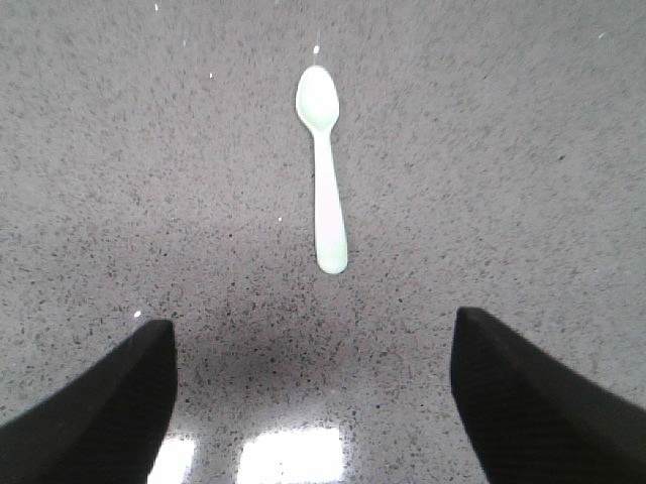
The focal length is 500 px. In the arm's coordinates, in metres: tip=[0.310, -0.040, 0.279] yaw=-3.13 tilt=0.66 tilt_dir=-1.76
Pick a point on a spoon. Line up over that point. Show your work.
Spoon: pixel (317, 100)
Spot straight below the gripper: (252, 352)
Offset right in the picture ~ 0.040 m
Offset up in the picture ~ 0.181 m
Picture right, in the arm's axes = (cos(yaw), sin(yaw)) = (cos(-3.13), sin(-3.13)) = (-1.000, -0.012)
Picture up, in the arm's axes = (-sin(yaw), cos(yaw)) = (0.012, -1.000)
Move = offset right * picture right + offset up * picture up = 0.040 * (-1.000, -0.012) + 0.181 * (0.012, -1.000) = (-0.038, -0.181) m
Goal = tip + move = (0.310, -0.040) + (-0.038, -0.181) = (0.272, -0.221) m
Length of the move = sqrt((-0.038)**2 + (-0.181)**2) = 0.185 m
Lined up before moving (within 0.02 m)? 0.185 >= 0.02, so no
